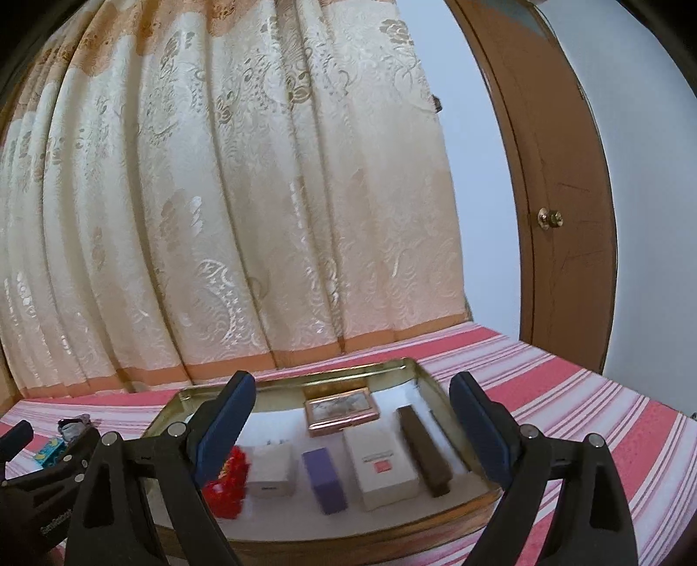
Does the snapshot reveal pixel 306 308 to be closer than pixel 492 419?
No

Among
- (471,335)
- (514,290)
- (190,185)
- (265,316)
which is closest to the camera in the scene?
(190,185)

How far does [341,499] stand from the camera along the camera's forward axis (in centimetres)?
15.1

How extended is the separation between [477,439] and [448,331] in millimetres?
428

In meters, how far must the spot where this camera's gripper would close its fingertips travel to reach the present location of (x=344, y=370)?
0.171

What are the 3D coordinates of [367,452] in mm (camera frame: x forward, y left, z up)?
(186, -12, -119)

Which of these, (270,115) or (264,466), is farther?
(270,115)

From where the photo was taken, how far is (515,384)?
27.7 centimetres

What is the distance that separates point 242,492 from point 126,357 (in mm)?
372

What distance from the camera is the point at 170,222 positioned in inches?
12.71

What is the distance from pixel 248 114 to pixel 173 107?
5.17 inches

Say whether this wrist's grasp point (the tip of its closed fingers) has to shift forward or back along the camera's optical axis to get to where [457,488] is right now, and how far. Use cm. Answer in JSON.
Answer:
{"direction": "forward", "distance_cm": 2.6}

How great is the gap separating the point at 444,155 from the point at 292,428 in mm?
467

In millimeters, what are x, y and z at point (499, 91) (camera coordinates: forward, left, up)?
(503, -426, 599)

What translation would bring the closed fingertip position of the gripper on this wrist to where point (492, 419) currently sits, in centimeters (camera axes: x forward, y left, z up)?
(-5.6, -4.5, -0.3)

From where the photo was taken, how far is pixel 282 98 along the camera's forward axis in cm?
30.6

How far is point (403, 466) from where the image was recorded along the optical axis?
16.4cm

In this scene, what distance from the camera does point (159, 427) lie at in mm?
201

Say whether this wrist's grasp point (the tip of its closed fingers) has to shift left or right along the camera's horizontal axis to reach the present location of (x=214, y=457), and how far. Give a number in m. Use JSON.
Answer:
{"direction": "left", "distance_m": 0.044}

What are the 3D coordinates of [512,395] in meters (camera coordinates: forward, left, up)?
(0.257, -0.188, -0.112)

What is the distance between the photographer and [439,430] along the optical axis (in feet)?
0.742

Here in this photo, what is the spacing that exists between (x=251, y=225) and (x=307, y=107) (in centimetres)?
22.0

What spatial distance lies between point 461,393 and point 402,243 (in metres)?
0.357

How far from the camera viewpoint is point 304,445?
23.3 centimetres

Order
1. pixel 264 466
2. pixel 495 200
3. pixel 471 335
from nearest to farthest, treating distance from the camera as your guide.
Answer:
pixel 264 466, pixel 471 335, pixel 495 200

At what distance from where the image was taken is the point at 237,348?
1.295ft

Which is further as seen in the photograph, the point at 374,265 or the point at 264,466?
the point at 374,265
